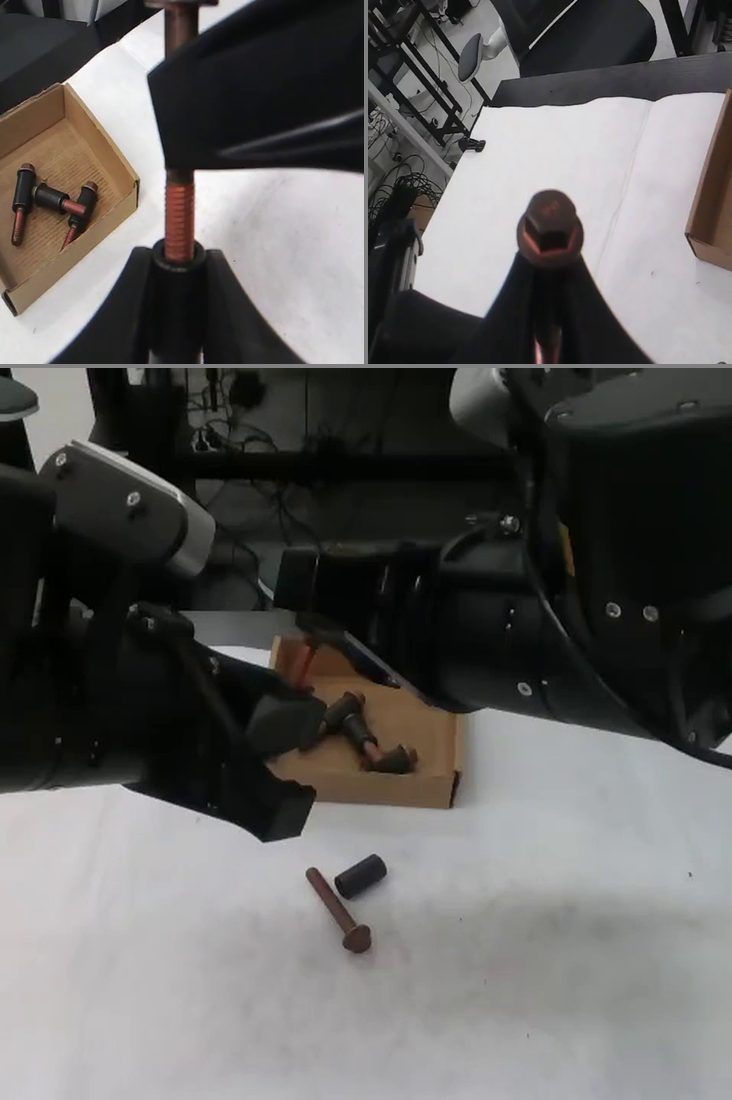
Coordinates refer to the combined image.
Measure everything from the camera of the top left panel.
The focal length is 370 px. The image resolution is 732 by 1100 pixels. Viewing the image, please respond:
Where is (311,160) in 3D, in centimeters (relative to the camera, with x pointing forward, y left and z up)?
(8.6, -2.9, 0.5)

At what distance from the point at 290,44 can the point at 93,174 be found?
32.9 cm

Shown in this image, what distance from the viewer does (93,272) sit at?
332 mm

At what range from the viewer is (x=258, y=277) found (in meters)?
0.345

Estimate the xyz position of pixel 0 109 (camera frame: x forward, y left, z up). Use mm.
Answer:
(416, 203, 81)

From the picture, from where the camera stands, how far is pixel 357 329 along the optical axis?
0.329 metres

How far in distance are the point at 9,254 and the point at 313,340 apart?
0.269 metres

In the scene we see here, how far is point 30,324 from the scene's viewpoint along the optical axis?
1.008ft

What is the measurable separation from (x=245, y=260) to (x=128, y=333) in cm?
28.5

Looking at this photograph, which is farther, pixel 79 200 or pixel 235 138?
pixel 79 200

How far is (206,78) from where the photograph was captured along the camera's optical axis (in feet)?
0.270

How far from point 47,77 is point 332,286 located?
1.268 feet

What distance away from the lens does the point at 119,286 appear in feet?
0.311

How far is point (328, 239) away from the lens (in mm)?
371

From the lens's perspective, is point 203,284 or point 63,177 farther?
point 63,177

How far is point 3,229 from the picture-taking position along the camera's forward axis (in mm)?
347
